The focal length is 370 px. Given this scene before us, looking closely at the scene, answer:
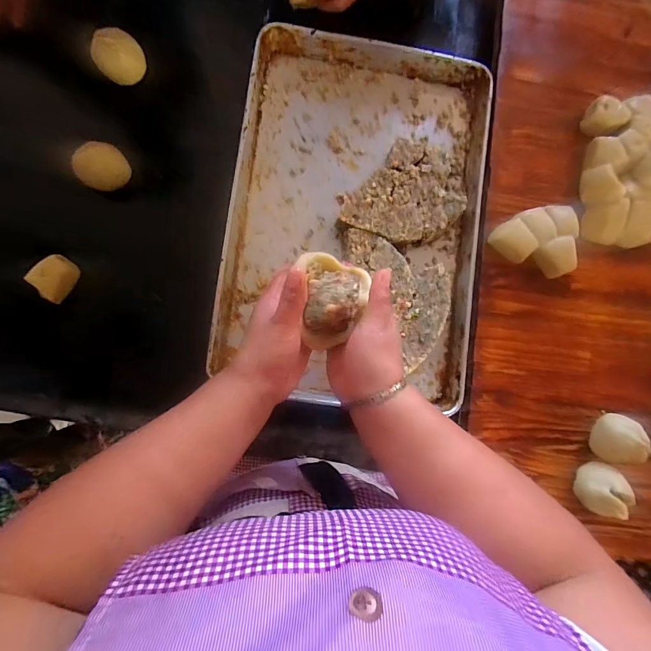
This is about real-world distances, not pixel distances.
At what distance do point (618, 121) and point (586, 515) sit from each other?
658mm

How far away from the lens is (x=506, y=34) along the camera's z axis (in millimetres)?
657

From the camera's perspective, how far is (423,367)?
62.6 cm

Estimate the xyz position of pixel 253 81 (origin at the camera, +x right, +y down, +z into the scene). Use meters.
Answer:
(-0.117, -0.395, 0.596)

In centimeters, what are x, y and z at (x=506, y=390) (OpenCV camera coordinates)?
(29.6, 10.7, 60.1)

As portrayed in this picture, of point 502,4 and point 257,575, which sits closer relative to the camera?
point 257,575

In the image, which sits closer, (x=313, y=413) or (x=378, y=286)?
(x=378, y=286)

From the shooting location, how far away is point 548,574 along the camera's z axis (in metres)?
0.257

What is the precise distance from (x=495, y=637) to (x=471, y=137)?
709mm

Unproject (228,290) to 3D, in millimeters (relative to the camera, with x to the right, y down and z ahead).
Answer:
(-155, -57, 590)

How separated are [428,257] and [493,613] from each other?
1.771 feet

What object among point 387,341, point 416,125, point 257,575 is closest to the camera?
point 257,575

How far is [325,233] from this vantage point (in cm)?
63.4

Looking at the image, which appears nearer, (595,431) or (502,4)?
(595,431)

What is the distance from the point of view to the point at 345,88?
2.143 ft

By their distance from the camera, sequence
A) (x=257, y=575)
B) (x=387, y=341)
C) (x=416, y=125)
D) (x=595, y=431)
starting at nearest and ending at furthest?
(x=257, y=575), (x=387, y=341), (x=595, y=431), (x=416, y=125)

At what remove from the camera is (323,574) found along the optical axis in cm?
19.9

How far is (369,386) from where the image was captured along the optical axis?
0.327m

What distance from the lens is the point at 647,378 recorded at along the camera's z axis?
0.643 m

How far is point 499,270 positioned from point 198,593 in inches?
24.01

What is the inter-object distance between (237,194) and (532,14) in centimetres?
63.5

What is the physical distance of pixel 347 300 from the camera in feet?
1.171

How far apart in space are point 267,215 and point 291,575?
0.542 meters
